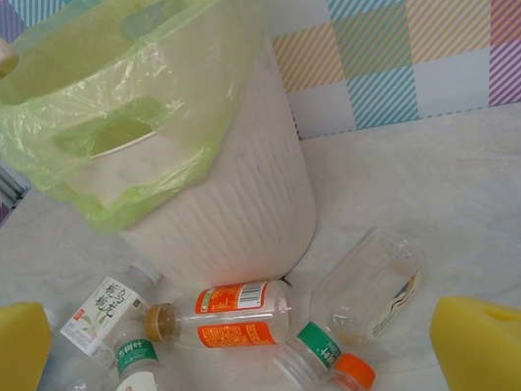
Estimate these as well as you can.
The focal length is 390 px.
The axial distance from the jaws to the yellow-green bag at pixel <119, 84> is 17.4 cm.
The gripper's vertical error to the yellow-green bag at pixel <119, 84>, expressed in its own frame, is 1.6 cm up.
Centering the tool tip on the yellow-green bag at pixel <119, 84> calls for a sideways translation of 7.3 cm left.
